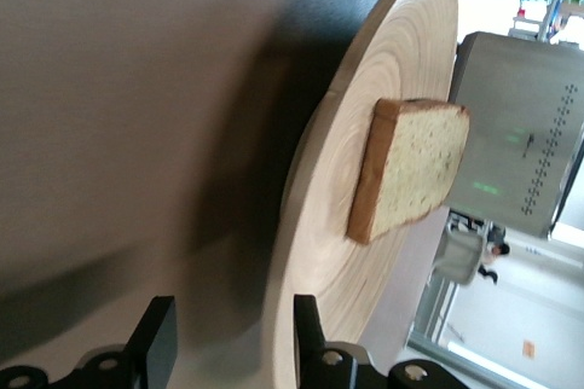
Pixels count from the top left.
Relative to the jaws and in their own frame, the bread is 12.1 cm to the right, 4.6 cm up and 18.7 cm forward.
